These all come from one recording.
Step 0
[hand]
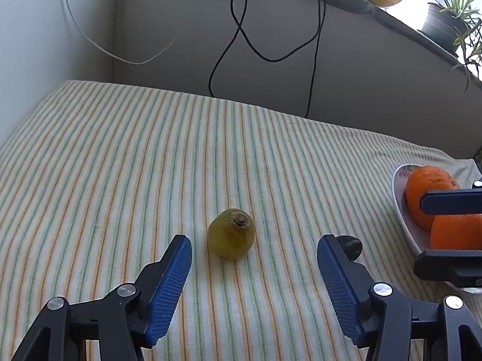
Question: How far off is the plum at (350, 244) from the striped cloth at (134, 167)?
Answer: About 18.2 centimetres, straight-line.

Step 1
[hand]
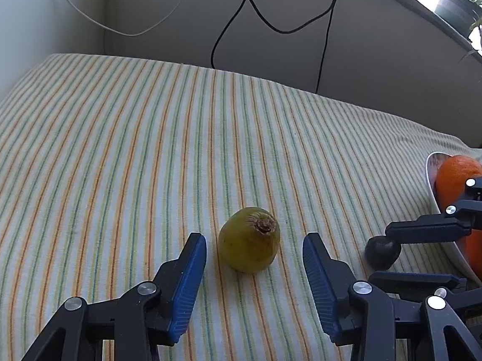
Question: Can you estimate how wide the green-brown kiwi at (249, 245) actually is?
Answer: 2.9 centimetres, roughly.

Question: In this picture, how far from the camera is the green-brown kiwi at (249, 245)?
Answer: It's 11.6 centimetres away.

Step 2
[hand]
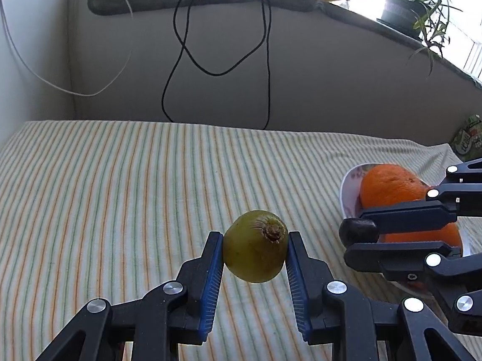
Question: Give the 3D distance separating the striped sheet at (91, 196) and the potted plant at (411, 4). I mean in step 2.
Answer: Approximately 70.5 centimetres.

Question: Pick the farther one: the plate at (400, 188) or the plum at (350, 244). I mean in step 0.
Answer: The more distant is the plate.

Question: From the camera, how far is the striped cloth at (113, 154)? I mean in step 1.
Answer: That's 14.8 centimetres.

